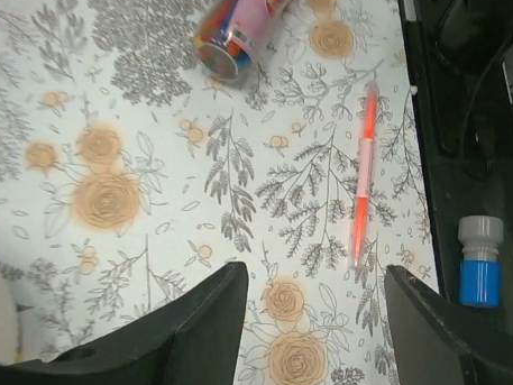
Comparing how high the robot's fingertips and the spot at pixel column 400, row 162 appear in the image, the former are lower.
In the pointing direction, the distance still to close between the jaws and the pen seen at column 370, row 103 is 8.5 inches.
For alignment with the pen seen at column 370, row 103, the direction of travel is right.
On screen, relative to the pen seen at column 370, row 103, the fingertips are lower.
